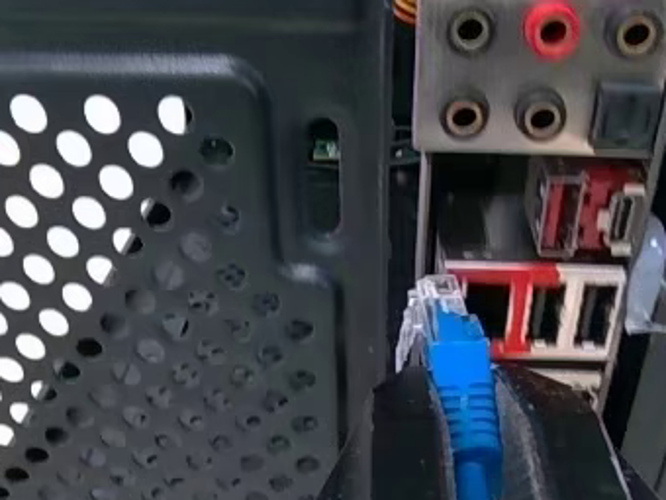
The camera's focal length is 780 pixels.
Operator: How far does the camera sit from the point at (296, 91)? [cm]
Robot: 10.9 cm.
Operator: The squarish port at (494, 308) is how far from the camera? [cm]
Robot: 12.9 cm.
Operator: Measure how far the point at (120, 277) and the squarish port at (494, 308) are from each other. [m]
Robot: 0.061 m.
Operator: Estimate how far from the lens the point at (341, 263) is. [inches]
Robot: 4.7 in.
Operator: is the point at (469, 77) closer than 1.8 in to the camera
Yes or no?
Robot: No.
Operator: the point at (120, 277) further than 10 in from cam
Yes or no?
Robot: No.
